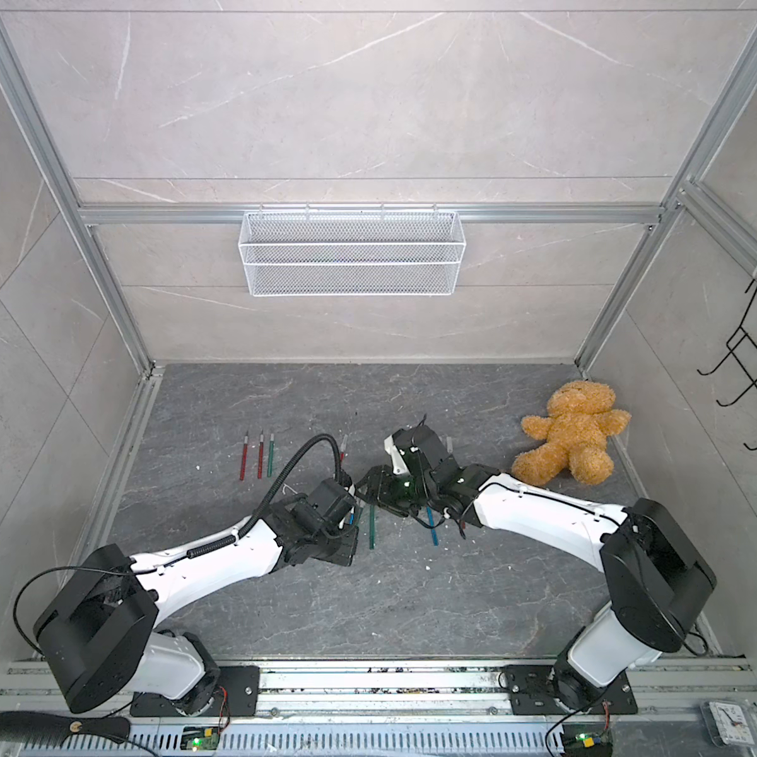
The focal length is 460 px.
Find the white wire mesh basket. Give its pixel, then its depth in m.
(281, 260), 0.896 m
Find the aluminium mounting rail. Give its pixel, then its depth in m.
(302, 708), 0.743 m
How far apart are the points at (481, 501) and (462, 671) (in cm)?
37.0
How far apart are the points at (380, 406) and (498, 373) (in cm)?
33.8
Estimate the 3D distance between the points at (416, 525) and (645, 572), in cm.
52.5
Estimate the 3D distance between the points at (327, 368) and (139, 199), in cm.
57.1
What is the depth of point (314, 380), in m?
1.201
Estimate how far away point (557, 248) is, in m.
1.021
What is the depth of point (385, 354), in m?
1.247
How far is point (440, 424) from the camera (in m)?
1.110
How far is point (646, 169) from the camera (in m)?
0.893
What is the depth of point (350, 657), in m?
0.797
